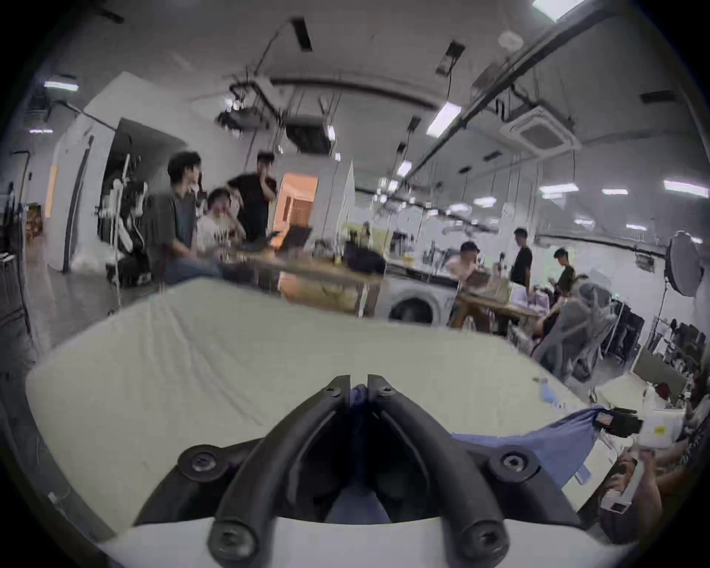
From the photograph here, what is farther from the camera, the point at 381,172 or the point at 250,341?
the point at 381,172

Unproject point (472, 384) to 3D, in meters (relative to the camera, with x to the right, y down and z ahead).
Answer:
(0.429, 0.366, 0.639)

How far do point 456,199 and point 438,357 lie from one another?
881.6 centimetres

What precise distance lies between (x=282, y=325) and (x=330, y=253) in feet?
2.59

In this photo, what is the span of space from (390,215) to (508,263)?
14.991ft

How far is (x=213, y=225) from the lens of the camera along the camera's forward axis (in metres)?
1.57

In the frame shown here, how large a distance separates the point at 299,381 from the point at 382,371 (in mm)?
276

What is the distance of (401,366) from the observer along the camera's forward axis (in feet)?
2.30

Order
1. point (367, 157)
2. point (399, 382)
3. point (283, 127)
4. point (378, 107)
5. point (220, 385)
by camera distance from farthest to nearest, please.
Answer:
point (367, 157) → point (378, 107) → point (283, 127) → point (399, 382) → point (220, 385)

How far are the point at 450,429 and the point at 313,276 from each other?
105.8 cm

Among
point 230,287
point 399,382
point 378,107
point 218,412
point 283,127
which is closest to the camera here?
point 218,412

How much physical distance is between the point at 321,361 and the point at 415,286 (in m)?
0.98

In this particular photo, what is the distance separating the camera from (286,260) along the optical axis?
47.49 inches

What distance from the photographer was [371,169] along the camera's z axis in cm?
705.3

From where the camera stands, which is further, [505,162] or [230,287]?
[505,162]

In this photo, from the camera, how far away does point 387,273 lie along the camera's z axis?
1.41 metres

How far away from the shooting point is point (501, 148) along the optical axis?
16.127ft

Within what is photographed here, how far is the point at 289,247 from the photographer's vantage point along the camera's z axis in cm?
143.9

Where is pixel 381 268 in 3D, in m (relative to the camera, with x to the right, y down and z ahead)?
(0.172, -0.111, 1.405)

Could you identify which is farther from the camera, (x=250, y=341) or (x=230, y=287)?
(x=230, y=287)

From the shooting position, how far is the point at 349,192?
21.590 feet

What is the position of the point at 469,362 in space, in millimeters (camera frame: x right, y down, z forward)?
(505, 345, 806)

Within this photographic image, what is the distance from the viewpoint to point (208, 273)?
1076 mm
